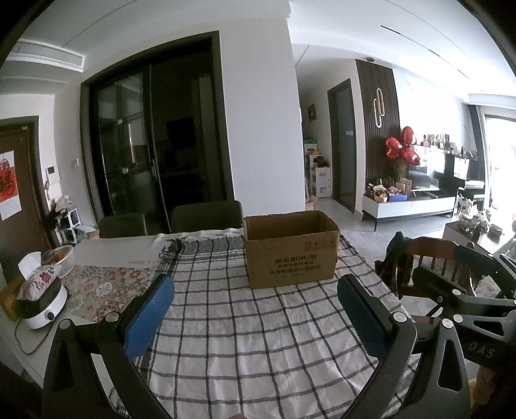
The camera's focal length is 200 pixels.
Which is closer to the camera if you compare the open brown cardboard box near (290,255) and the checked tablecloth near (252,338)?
The checked tablecloth sits closer.
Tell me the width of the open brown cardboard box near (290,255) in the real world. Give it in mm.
About 228 millimetres.
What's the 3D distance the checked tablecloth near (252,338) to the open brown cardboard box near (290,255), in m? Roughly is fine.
Around 0.21 metres, point to point.
